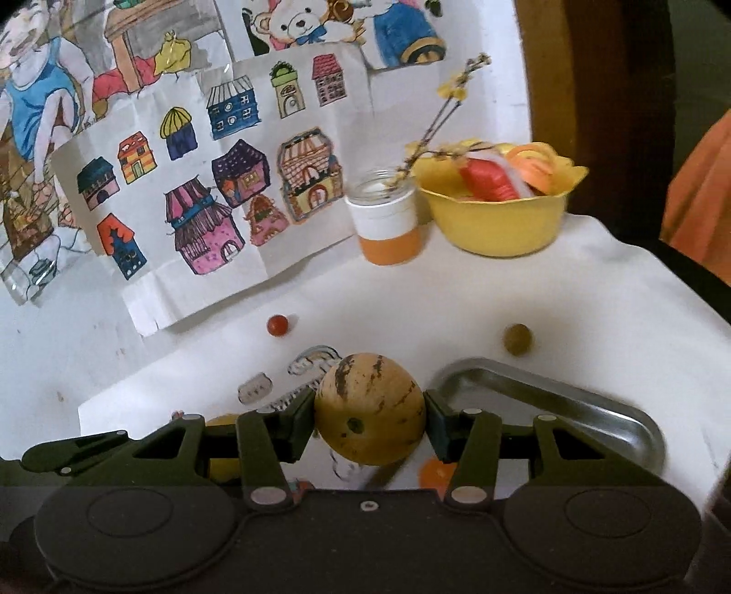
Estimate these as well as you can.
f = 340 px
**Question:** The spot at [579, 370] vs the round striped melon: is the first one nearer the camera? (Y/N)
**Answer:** N

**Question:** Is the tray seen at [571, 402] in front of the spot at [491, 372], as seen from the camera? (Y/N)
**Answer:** Y

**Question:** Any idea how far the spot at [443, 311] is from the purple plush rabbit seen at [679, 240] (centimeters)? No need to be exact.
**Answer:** Purple plush rabbit not found

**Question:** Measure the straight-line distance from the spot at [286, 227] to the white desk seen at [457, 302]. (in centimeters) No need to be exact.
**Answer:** ~22 cm

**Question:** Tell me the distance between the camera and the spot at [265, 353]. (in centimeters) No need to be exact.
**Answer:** ~37 cm

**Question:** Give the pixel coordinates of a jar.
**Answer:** [389, 224]

